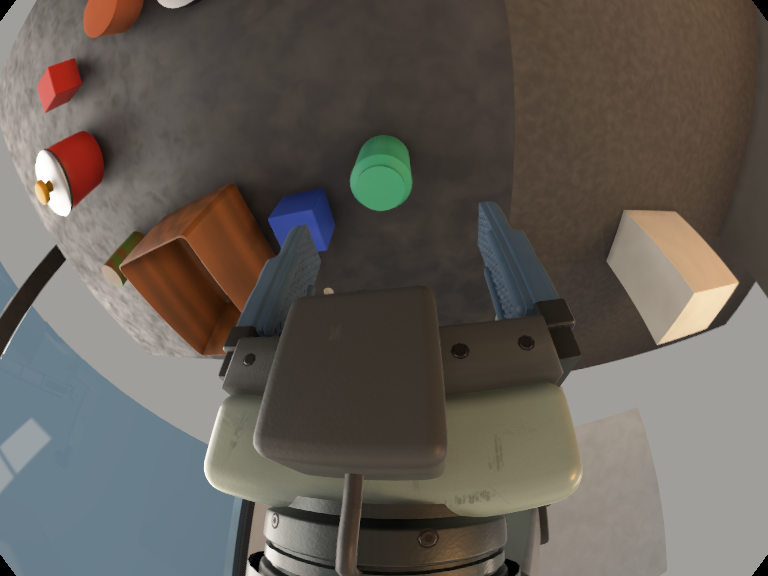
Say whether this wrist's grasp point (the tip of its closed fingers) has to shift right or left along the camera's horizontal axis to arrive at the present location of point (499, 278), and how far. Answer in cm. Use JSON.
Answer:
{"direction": "right", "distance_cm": 4.4}

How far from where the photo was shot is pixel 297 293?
0.440 ft

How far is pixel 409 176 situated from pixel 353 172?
53 millimetres

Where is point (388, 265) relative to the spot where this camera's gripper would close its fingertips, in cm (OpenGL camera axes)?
(0.1, 0.4, -27.8)

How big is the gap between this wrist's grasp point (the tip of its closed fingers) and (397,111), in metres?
0.20

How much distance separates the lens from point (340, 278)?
1.497 feet

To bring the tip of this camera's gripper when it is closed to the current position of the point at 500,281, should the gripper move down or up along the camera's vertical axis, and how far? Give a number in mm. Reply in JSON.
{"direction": "down", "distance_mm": 28}

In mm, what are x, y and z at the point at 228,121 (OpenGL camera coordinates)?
(-195, 208, -272)

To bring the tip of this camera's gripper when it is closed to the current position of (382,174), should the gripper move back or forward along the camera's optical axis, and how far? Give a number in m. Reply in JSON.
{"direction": "forward", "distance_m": 0.083}

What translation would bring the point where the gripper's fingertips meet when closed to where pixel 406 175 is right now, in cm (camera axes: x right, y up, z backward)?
(1.5, 7.4, -9.2)

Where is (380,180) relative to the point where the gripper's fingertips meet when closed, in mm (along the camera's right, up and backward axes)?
(-9, 66, -87)

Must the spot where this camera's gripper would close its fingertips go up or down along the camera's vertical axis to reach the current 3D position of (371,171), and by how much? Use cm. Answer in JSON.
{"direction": "up", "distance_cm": 7.3}

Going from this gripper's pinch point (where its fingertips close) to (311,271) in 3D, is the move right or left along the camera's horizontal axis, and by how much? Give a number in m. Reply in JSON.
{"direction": "left", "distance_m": 0.046}

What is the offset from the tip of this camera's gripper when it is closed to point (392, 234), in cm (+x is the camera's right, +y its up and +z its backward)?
(0.6, 4.4, -23.7)

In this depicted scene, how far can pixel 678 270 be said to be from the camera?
72.7 cm

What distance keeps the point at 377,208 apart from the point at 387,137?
9.6 cm

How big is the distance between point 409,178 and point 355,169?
0.05 metres

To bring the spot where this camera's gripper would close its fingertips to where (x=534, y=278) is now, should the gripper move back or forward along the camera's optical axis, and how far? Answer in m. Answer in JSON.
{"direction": "back", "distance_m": 0.063}

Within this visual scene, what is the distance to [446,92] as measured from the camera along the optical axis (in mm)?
252

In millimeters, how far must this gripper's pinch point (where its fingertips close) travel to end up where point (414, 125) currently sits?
202
